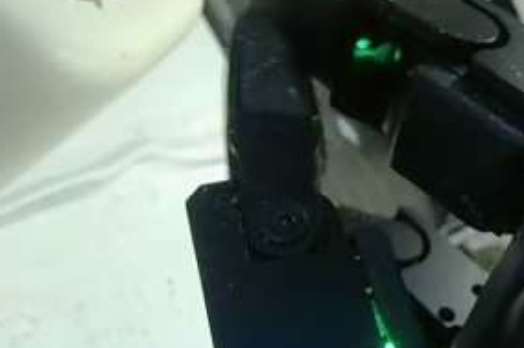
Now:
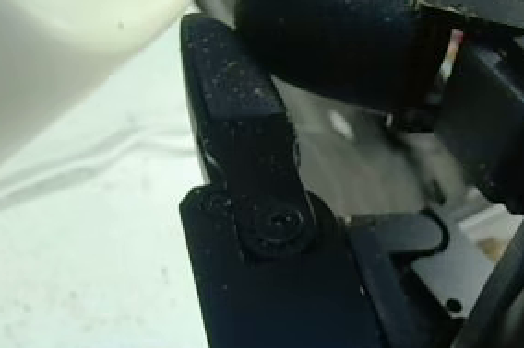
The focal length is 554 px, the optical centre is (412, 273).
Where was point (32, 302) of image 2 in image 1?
[38, 314]
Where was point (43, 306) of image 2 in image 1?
[49, 318]
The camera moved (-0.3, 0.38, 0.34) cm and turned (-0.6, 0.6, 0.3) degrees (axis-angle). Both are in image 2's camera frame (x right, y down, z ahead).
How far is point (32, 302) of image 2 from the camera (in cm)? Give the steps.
Match in image 1: (38, 314)
Lens distortion: small
With the camera's turn undone = (38, 314) rotated by (0.6, -0.6, -0.3) degrees = (30, 310)
Disparity in y = 310 - 302 = 8 px, too small to triangulate
Depth ≈ 24.8 cm
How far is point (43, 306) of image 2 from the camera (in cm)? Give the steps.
Match in image 1: (49, 318)
Lens distortion: small
With the camera's turn undone = (49, 318) rotated by (0.6, -0.6, -0.3) degrees = (41, 314)
Disparity in y = 314 - 306 = 8 px, too small to triangulate
Depth ≈ 25.2 cm
